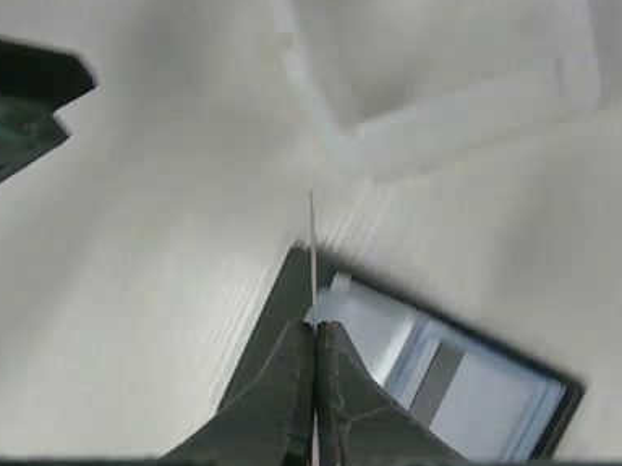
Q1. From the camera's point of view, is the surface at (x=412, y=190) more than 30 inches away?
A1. nope

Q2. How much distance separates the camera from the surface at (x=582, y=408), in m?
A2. approx. 0.326 metres

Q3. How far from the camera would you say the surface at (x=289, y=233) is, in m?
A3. approx. 0.371 metres

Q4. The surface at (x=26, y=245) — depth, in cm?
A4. approx. 42.1 centimetres

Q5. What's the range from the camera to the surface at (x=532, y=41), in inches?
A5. approx. 13.2 inches

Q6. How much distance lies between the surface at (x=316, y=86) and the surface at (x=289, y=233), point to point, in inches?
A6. approx. 3.9 inches

